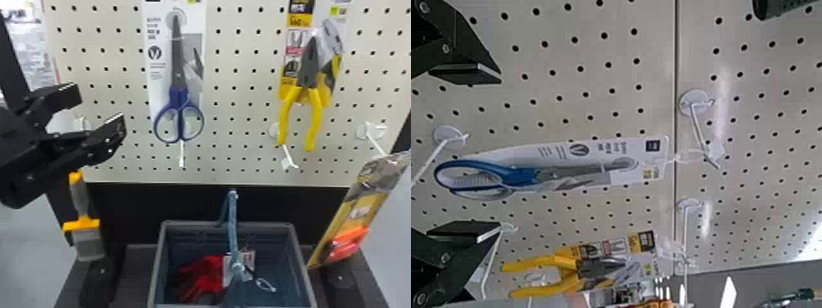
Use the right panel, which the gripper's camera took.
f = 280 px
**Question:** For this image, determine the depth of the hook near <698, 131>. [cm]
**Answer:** 28.2 centimeters.

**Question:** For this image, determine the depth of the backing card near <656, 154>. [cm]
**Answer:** 24.4 centimeters.

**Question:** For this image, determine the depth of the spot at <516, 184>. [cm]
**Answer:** 25.4 centimeters.

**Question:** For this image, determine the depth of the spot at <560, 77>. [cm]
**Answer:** 28.9 centimeters.

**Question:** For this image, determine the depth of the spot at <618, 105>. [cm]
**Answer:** 31.2 centimeters.

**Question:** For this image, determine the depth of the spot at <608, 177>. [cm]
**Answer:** 26.7 centimeters.

